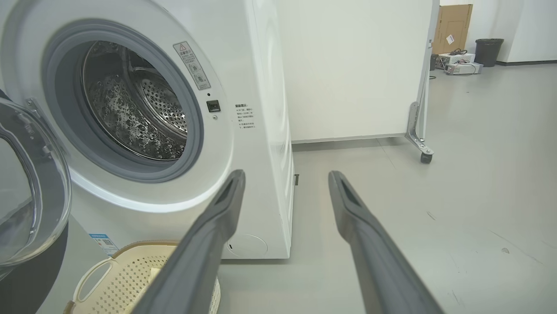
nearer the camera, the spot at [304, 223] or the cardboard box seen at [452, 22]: the spot at [304, 223]
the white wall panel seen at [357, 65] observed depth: 34 inches
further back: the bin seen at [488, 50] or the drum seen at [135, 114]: the bin
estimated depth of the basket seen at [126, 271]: 20 inches
